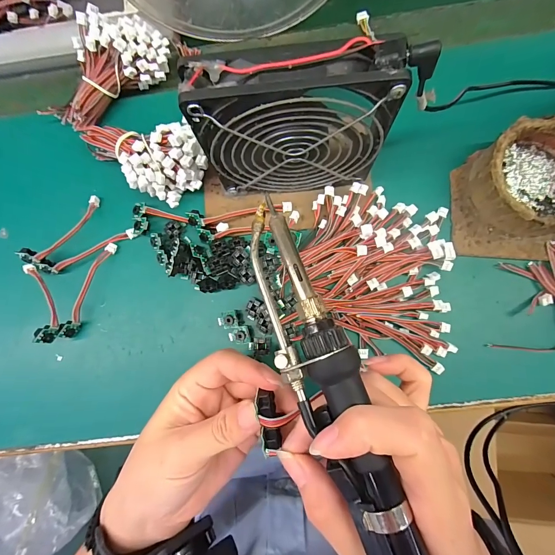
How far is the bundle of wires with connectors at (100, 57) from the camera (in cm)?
27.7
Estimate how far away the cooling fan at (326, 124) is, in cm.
21.3
